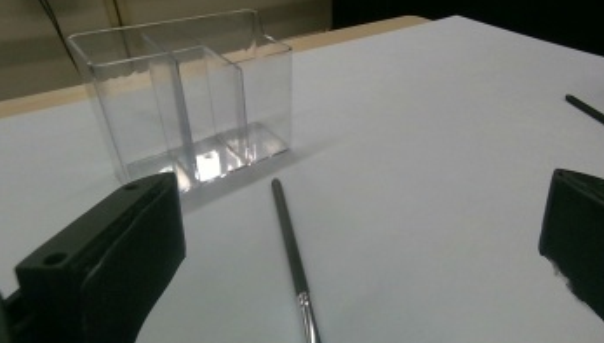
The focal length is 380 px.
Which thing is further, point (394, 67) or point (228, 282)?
point (394, 67)

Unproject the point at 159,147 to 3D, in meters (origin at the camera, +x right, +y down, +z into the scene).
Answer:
(-0.089, -0.015, 0.242)

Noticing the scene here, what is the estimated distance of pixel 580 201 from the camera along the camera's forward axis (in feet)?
0.240

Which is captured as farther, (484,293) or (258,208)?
(258,208)

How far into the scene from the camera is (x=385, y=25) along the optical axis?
26.65 inches

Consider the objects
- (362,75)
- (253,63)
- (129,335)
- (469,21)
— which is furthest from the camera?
(469,21)

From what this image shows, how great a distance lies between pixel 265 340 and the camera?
0.614ft

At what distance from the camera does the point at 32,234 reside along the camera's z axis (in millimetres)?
243

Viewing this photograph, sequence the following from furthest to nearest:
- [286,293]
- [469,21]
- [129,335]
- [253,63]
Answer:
[469,21], [253,63], [286,293], [129,335]

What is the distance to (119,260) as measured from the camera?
0.219ft

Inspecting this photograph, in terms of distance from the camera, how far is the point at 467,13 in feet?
3.945

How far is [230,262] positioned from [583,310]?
0.198m

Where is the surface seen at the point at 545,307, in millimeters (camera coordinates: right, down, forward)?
(132, 74, 198)

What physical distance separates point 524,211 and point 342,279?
0.479 ft

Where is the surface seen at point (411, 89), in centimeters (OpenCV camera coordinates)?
(12.3, -9.2, 41.5)

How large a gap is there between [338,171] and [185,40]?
0.488 ft

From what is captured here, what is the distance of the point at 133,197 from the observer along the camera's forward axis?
0.255 feet

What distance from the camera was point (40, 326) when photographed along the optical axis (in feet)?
0.193

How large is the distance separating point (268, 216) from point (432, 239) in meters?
0.108

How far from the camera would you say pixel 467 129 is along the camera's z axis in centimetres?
34.7

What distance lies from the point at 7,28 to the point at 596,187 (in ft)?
4.948

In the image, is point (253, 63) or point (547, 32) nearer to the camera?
point (253, 63)

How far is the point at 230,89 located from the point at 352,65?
25.6 centimetres
